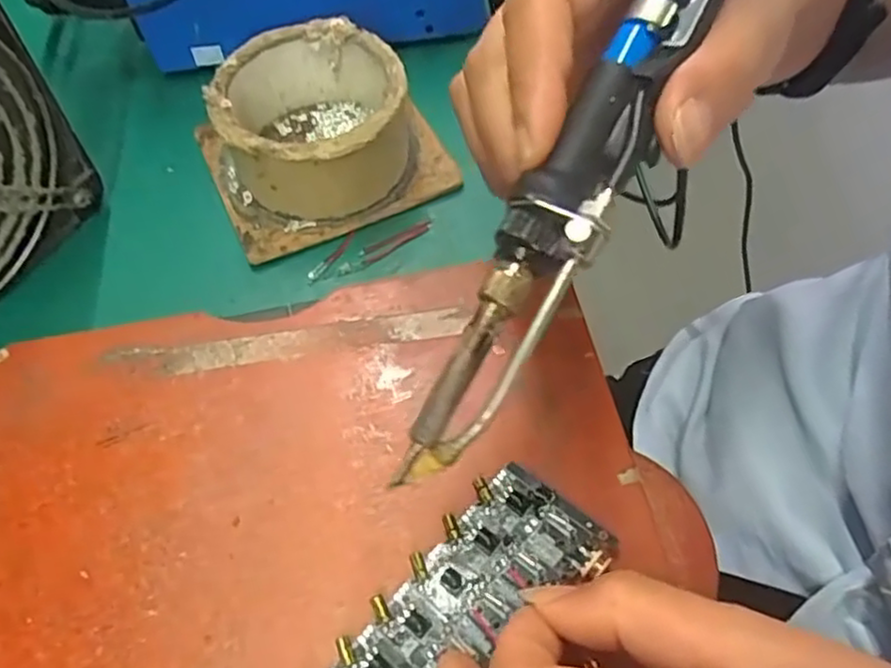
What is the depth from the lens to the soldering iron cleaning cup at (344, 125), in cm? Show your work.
Edge pixels: (206, 165), (409, 85)
True span across the view ~ 10.3 cm
Span in the image = sqrt((409 - 206)**2 + (165 - 85)**2) = 218 px
Focal length ~ 680 px
Distance from the camera = focal length * true span / span in the image = 680 * 10.3 / 218 = 32.1 cm
